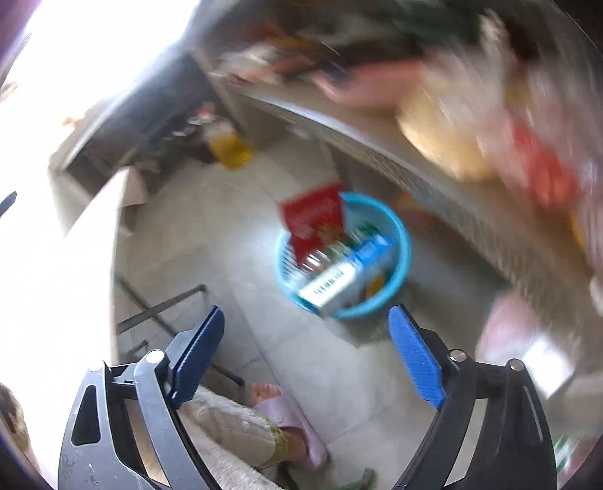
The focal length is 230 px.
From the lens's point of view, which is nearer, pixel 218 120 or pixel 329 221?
pixel 329 221

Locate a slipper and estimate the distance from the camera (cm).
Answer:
[286, 414], 42.2 cm

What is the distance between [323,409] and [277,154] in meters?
1.051

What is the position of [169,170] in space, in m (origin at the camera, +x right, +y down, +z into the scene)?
(-1.032, -0.567, 1.425)

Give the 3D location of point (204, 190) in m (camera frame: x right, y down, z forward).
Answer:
(-0.558, -0.303, 1.127)

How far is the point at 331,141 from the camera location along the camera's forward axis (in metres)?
0.457

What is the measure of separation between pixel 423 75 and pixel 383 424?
709mm

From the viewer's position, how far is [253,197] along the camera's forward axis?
3.119 ft

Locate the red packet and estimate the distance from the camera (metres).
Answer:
[314, 218], 0.452 metres

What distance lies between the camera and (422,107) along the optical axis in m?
0.279

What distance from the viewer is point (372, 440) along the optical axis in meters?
0.390

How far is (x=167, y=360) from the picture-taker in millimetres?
65

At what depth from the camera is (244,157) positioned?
109.7 centimetres

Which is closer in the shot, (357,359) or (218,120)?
(357,359)

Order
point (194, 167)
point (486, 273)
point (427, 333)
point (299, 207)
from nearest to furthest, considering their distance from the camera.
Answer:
1. point (427, 333)
2. point (299, 207)
3. point (486, 273)
4. point (194, 167)

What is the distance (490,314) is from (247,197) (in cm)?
97.5

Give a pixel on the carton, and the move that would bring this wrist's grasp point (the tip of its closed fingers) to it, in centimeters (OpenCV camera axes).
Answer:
[339, 279], offset (4.9, 1.6, 24.7)

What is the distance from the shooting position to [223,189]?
3.481 feet

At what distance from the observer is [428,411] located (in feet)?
1.269

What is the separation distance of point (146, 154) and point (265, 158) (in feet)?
3.109
